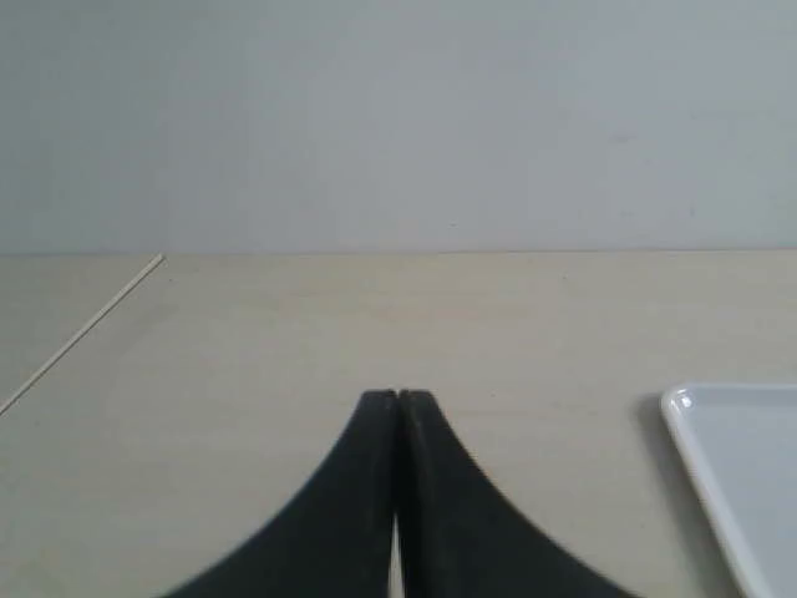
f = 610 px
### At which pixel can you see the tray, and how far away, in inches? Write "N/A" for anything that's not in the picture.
(x=736, y=464), 15.5 inches

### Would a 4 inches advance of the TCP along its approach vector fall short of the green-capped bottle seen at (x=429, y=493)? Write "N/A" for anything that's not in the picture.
N/A

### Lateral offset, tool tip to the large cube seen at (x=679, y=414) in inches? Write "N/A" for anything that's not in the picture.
N/A

